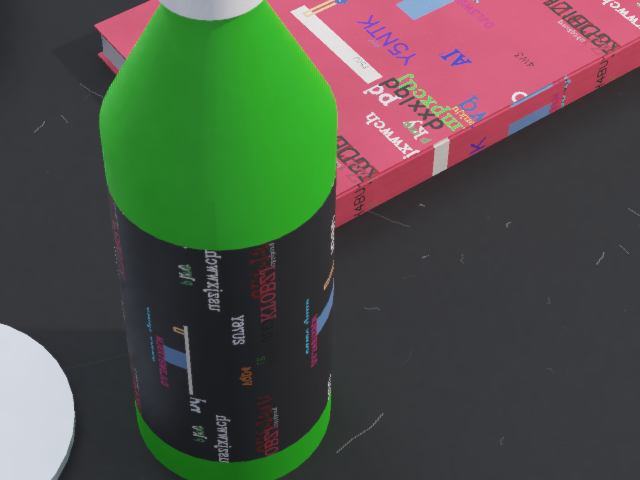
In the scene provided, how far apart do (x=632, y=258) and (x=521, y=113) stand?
77 mm

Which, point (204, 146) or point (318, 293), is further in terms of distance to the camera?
point (318, 293)

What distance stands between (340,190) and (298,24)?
0.09 metres

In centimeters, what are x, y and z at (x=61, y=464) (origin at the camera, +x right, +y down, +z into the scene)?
(-8.4, 7.3, 52.7)

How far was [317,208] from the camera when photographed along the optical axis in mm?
448

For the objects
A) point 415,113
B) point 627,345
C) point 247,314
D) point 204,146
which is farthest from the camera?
point 415,113

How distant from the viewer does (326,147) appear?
1.432ft

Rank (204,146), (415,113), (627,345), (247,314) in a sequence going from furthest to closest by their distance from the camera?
1. (415,113)
2. (627,345)
3. (247,314)
4. (204,146)

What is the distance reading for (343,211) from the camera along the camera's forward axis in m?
0.60

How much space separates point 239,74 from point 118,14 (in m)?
0.26

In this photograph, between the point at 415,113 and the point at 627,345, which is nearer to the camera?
the point at 627,345

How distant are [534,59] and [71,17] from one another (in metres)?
0.20

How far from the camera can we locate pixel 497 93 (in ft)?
2.06

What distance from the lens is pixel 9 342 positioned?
56.0 centimetres

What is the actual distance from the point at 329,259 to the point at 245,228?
0.05m

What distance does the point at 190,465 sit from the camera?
521 mm

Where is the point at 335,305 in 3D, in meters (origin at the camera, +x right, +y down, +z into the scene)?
(0.006, 0.023, 0.577)

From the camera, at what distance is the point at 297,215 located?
44.0 centimetres

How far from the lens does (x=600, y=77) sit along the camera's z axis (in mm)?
650

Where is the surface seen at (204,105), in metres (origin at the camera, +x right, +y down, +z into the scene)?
(-0.030, -0.034, 0.414)

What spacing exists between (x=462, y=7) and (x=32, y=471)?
0.27 meters

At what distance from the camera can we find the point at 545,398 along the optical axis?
551 millimetres

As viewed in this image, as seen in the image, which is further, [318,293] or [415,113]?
[415,113]
